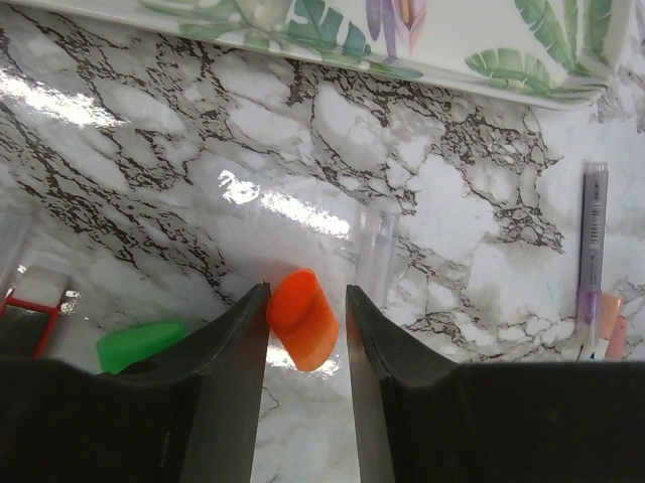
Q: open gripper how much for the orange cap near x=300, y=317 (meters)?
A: 0.021 meters.
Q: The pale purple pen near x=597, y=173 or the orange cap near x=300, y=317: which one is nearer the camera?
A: The orange cap.
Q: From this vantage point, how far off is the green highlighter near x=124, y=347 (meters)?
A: 0.121 meters.
